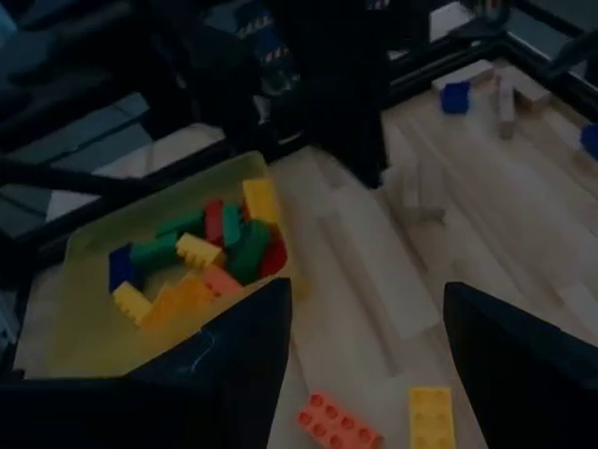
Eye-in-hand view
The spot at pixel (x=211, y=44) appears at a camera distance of 17.8 inches.
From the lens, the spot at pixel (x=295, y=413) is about 13.7 inches away.
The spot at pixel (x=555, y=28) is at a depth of 72.8 inches.
